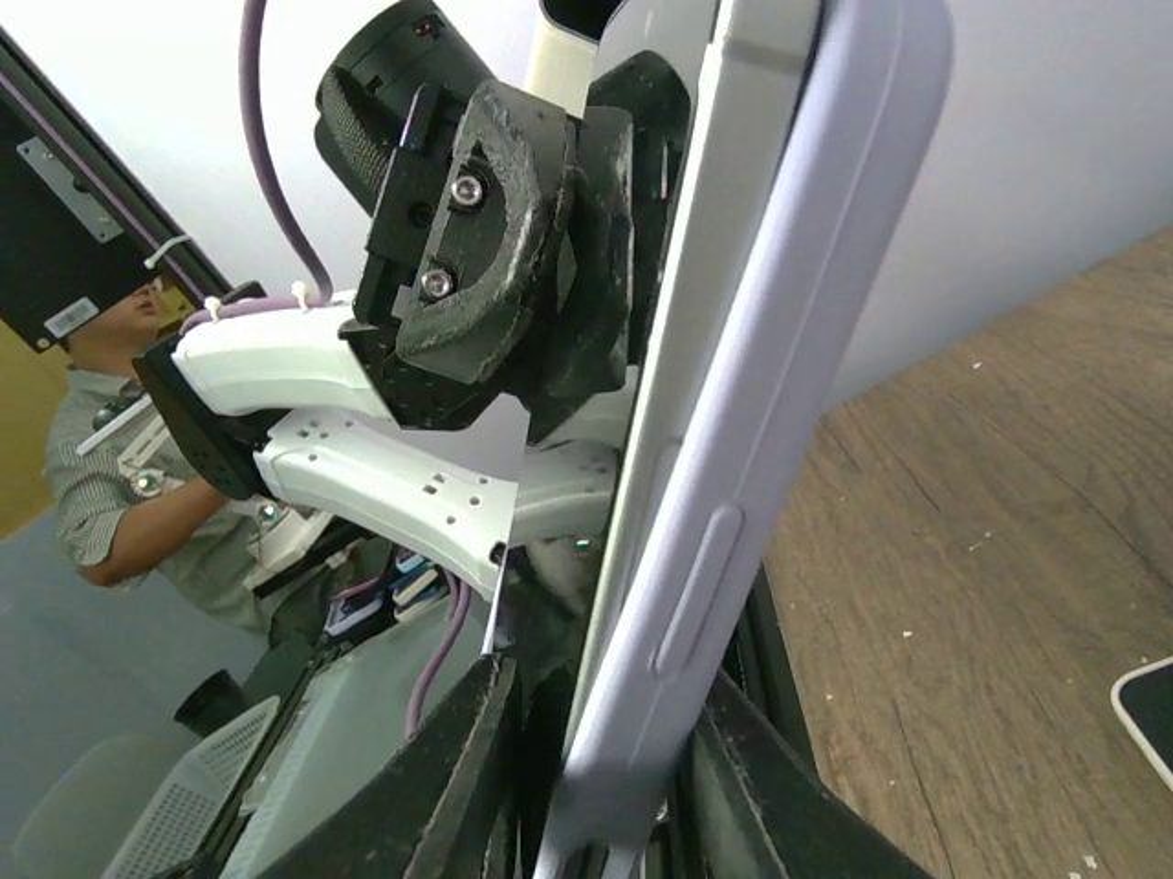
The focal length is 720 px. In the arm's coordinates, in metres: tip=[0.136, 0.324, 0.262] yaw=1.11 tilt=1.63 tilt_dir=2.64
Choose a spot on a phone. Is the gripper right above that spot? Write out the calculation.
Phone: at (1142, 694)
Where the gripper would land: (594, 697)
Gap right in the image ≈ 0.110 m
Gap up in the image ≈ 0.154 m
Image right, in the arm's axes = (cos(yaw), sin(yaw)) = (cos(1.11), sin(1.11)) = (0.445, 0.896)
Image up, in the arm's axes = (-sin(yaw), cos(yaw)) = (-0.896, 0.445)
Move = gap right × image right + gap up × image up = 0.110 × (0.445, 0.896) + 0.154 × (-0.896, 0.445) = (-0.089, 0.167) m
Goal = tip + move = (0.136, 0.324) + (-0.089, 0.167) = (0.047, 0.491) m
Distance to move = √((-0.089)² + 0.167²) = 0.189 m
Lined up (within 0.02 m)? 0.189 ≥ 0.02, so no
